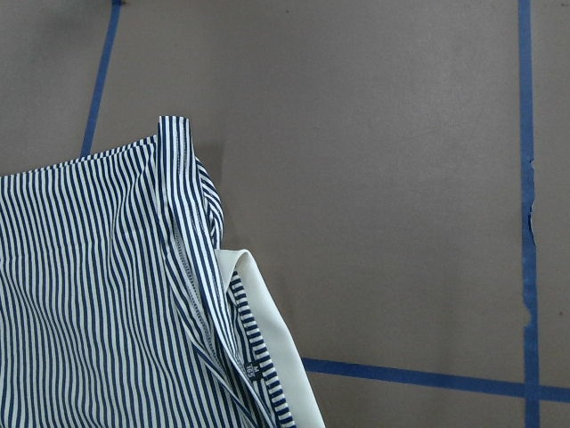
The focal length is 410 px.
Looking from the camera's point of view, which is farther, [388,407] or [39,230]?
[39,230]

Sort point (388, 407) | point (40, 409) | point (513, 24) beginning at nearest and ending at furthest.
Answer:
point (388, 407) < point (40, 409) < point (513, 24)

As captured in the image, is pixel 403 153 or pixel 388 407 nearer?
pixel 388 407

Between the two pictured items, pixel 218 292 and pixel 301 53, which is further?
pixel 301 53

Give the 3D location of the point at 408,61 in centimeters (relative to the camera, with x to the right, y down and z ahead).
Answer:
(11.0, -13.6, 37.2)

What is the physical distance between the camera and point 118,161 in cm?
37.2

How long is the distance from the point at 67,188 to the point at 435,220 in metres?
0.324

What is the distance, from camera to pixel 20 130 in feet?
1.382

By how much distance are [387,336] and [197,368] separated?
5.87 inches

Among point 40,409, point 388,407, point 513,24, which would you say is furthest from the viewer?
point 513,24

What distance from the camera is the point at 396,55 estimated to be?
37.5 centimetres

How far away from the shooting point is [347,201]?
0.352m

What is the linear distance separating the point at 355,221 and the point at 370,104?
10.8cm

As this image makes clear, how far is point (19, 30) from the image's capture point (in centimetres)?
45.2

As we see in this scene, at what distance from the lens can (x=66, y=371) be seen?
1.110 feet

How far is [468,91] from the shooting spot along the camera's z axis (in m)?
0.357

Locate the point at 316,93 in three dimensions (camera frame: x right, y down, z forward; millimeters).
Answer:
(28, -110, 380)

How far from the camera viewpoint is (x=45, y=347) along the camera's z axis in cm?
34.8

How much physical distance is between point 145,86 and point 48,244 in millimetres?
176

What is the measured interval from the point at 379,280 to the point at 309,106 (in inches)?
6.60

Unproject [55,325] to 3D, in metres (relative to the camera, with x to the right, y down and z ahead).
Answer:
(-0.194, 0.094, 0.345)

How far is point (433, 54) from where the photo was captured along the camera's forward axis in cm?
37.0

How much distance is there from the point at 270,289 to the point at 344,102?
17.9 cm
